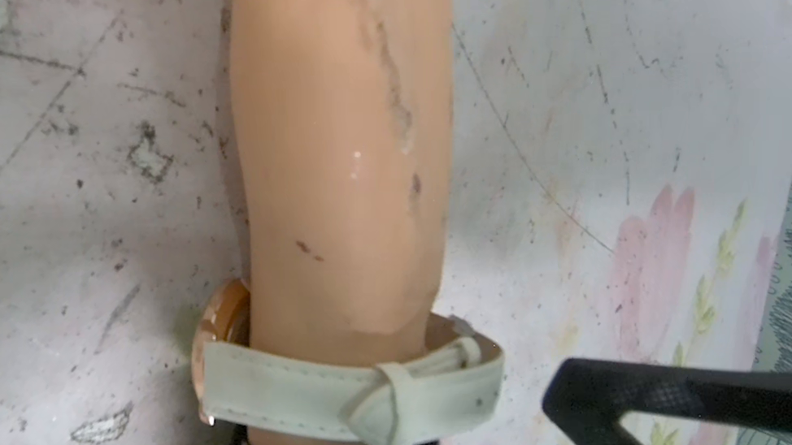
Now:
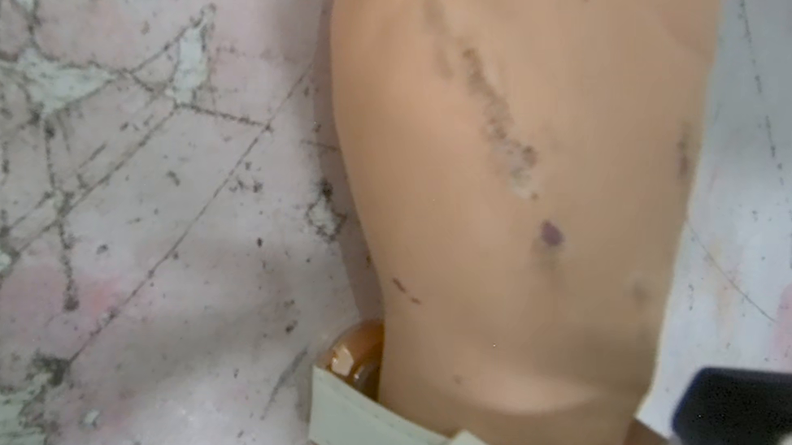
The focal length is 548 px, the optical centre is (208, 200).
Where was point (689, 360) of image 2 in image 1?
[532, 290]
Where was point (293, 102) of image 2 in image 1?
[106, 47]
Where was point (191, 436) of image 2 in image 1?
[20, 372]
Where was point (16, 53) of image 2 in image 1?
out of view
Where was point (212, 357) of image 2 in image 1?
[36, 296]
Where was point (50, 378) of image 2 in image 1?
out of view
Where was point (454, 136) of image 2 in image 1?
moved
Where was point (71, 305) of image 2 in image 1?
out of view
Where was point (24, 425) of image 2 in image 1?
out of view
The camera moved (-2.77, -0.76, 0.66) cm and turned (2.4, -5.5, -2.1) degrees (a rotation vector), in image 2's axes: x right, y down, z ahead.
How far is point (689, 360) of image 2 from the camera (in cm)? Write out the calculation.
In image 1: (532, 290)
Lens distortion: small, but non-square pixels can throw off triangulation
Estimated depth: about 21.5 cm
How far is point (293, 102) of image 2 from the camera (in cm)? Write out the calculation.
In image 1: (106, 47)
Lens distortion: small, but non-square pixels can throw off triangulation
Estimated depth: about 11.6 cm
